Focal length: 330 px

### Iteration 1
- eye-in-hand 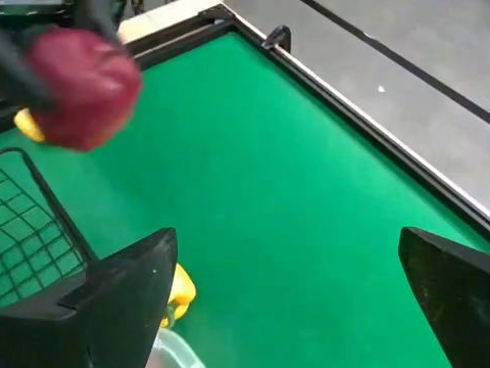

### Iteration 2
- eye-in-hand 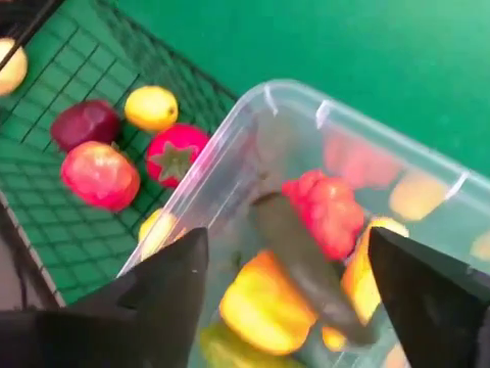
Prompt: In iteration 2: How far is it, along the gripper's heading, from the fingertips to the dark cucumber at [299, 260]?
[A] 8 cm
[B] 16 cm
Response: [A]

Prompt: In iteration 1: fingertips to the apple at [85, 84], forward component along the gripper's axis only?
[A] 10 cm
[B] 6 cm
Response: [A]

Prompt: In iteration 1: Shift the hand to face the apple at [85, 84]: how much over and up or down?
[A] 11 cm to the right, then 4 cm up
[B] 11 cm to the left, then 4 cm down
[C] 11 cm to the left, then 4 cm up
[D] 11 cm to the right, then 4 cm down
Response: [C]

